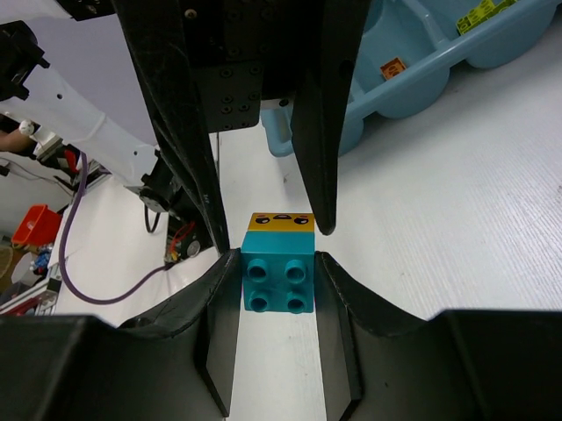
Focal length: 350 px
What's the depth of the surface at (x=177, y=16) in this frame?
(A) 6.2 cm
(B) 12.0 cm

B

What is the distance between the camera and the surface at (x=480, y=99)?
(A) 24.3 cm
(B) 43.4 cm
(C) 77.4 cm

B

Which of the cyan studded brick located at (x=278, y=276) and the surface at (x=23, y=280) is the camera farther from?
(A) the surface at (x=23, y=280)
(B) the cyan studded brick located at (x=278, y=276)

A

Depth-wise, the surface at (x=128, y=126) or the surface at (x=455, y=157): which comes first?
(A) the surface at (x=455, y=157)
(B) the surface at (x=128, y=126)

A

